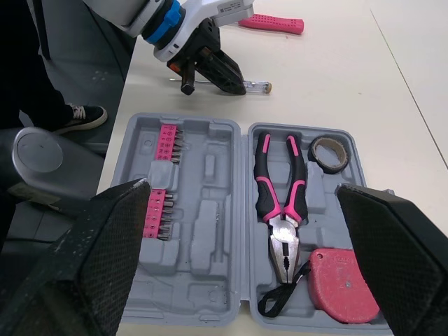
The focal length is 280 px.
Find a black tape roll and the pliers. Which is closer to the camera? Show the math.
Black tape roll: pixel (325, 141), depth ~ 30.4 cm
Pliers: pixel (283, 222), depth ~ 25.0 cm
Depths: 25.0 < 30.4
Closer: pliers
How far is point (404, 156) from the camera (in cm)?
32.2
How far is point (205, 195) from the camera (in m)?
0.267
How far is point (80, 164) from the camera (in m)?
0.377
